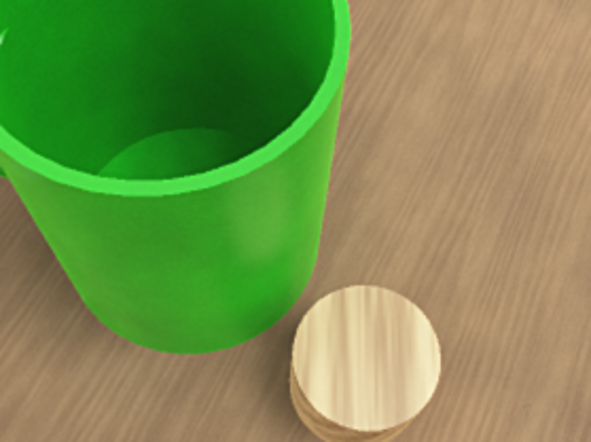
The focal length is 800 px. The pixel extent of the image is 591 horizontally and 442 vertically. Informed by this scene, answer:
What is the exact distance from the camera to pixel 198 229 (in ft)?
0.520

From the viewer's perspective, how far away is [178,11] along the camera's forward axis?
0.211 m

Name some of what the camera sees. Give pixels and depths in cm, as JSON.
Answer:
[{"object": "mug", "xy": [140, 89], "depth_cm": 23.8}, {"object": "cylinder", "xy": [363, 366], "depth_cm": 20.7}]

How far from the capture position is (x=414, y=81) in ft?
0.920

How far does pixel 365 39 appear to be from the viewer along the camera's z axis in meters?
0.287

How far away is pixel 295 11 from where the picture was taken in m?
0.189
